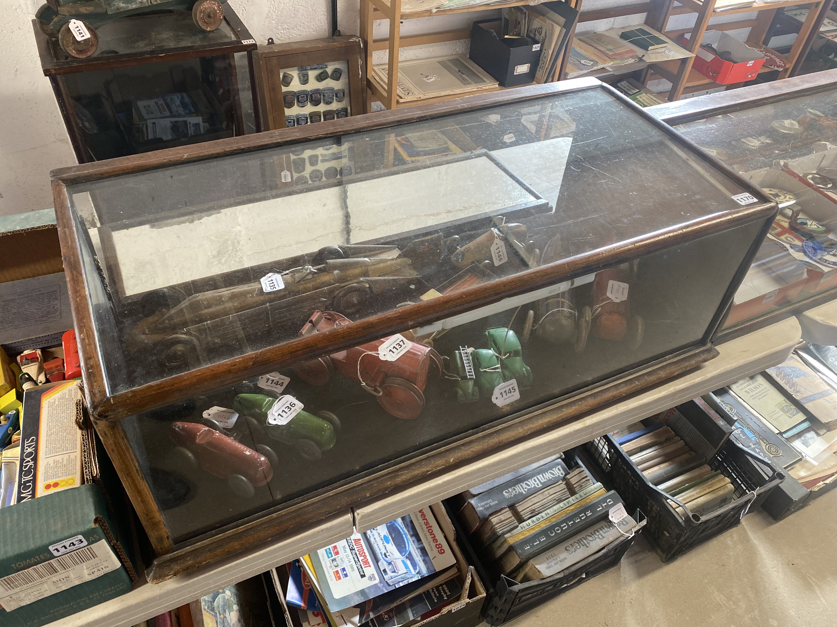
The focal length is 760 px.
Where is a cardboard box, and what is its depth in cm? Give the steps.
Pixel: (723, 66)
Edge pixels: (682, 40), (760, 68)
Span in pixels = √((760 − 682)² + (68 − 40)²) = 83 px
Physical span ≈ 24.7 cm
Distance from the camera = focal length × physical span ÷ span in pixels = 760 × 24.7 ÷ 83 = 226.2 cm
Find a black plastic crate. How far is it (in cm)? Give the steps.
Pixel: (665, 515)
Edge pixels: (614, 488), (763, 498)
Span in pixels = √((763 − 614)² + (498 − 488)²) = 149 px
Physical span ≈ 27.7 cm
Distance from the camera = focal length × physical span ÷ span in pixels = 760 × 27.7 ÷ 149 = 141.3 cm
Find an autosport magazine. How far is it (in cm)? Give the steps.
Pixel: (381, 558)
Edge pixels: (321, 583), (443, 535)
Span in pixels = √((443 − 321)² + (583 − 535)²) = 131 px
Physical span ≈ 21.0 cm
Distance from the camera = focal length × physical span ÷ span in pixels = 760 × 21.0 ÷ 131 = 121.8 cm
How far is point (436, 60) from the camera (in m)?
1.903
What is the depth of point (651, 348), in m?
1.075
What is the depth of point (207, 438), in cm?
83.3
